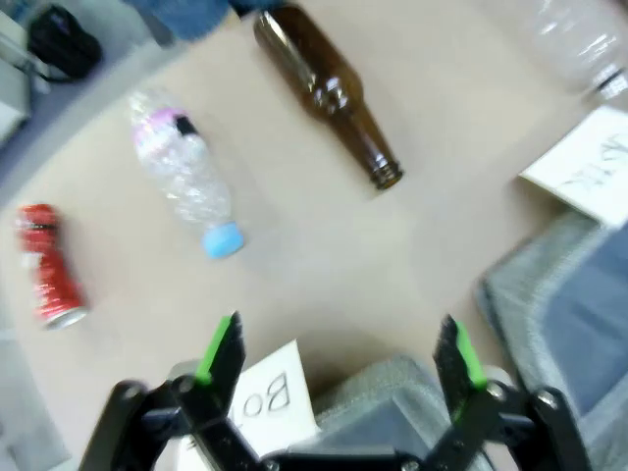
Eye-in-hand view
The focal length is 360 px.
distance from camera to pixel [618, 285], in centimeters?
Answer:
25.6
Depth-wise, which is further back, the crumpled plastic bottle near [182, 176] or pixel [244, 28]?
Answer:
pixel [244, 28]
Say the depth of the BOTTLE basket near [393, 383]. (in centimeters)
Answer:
20.0
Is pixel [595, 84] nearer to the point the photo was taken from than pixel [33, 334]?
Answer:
Yep.
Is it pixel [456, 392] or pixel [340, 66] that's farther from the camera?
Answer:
pixel [340, 66]
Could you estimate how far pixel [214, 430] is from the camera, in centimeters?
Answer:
8.0
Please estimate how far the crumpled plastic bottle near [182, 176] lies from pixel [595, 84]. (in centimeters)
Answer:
43.1
